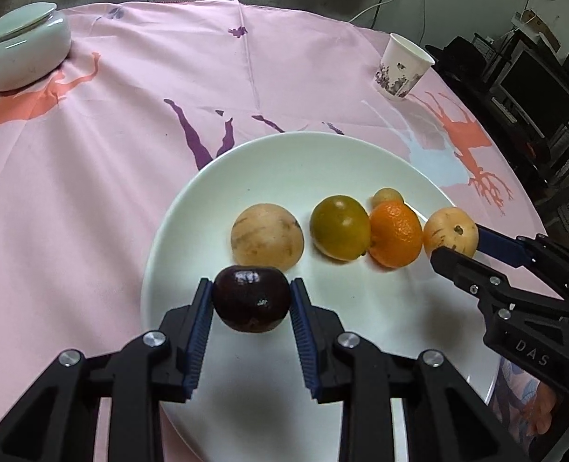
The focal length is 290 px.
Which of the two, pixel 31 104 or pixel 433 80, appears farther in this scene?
pixel 433 80

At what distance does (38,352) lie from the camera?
109mm

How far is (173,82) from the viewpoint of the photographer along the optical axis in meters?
0.25

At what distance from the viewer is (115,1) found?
589 millimetres

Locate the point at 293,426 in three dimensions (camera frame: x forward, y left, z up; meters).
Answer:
(0.133, -0.008, -0.109)

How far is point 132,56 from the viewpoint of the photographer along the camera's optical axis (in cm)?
25.9

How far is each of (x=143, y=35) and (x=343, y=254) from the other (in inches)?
14.39

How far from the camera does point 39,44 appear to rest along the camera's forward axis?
0.18m

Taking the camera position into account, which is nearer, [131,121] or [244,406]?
[244,406]

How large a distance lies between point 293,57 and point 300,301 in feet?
1.16

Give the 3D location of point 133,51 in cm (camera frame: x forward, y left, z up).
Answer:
(26.5, 18.0, 22.1)

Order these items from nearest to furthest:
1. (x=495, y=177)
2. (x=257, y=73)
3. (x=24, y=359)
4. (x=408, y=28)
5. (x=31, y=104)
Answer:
(x=24, y=359) < (x=31, y=104) < (x=257, y=73) < (x=495, y=177) < (x=408, y=28)

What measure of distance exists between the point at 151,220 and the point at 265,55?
0.914ft

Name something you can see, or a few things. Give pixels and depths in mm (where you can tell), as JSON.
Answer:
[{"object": "green-yellow citrus", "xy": [340, 228], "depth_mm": 169}, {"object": "dark purple plum", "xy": [251, 299], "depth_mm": 109}, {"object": "pale lidded bowl", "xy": [24, 45]}, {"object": "small tan fruit", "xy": [386, 197]}, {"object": "white plate", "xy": [343, 159], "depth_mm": 223}, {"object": "tan speckled fruit", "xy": [267, 236], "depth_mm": 151}]

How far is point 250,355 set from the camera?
0.484ft

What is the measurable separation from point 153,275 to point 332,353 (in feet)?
0.30

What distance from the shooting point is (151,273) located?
0.13 m

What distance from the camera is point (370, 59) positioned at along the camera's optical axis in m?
0.41
